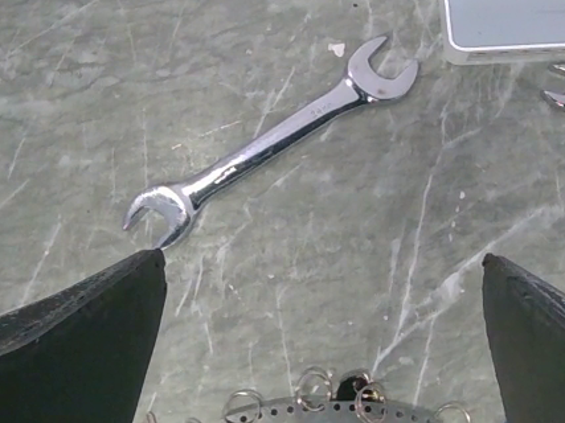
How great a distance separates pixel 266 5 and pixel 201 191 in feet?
0.478

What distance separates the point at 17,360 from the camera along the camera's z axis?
87mm

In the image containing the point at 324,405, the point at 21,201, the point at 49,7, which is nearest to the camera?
the point at 324,405

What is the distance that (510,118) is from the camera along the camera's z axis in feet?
1.240

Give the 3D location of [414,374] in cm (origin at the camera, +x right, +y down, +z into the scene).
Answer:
(8.4, 10.2, 35.3)

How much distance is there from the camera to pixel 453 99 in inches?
15.19

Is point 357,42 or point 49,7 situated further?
point 49,7

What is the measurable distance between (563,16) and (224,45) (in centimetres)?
23.7

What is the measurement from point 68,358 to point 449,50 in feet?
1.134

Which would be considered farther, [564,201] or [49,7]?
[49,7]

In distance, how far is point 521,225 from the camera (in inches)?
14.28

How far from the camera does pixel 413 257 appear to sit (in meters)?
0.368

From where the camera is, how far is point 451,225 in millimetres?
369

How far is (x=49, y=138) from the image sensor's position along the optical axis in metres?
0.417

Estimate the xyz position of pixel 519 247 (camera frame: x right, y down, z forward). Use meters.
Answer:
(0.155, 0.024, 0.360)

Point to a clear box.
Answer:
(520, 0)

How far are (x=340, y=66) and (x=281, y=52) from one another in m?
0.044

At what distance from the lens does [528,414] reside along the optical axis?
107 millimetres
